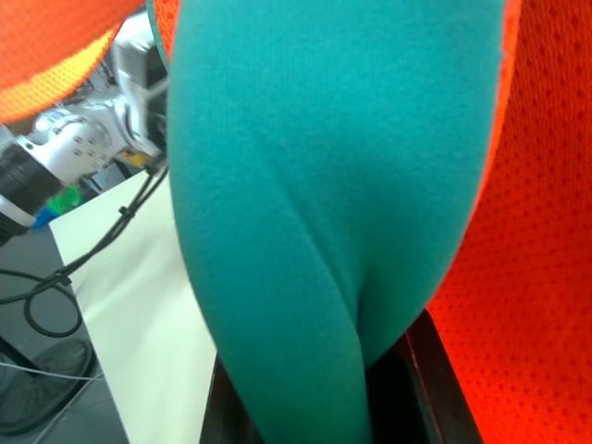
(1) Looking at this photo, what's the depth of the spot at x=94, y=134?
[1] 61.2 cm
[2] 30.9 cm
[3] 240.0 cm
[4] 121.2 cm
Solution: 2
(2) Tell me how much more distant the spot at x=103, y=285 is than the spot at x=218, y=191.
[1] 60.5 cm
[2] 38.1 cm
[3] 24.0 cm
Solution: 2
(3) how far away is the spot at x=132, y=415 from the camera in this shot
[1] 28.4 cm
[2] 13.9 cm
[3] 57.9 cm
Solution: 1
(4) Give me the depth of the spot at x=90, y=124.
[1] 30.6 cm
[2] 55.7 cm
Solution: 1
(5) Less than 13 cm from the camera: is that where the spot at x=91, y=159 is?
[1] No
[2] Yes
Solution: 1
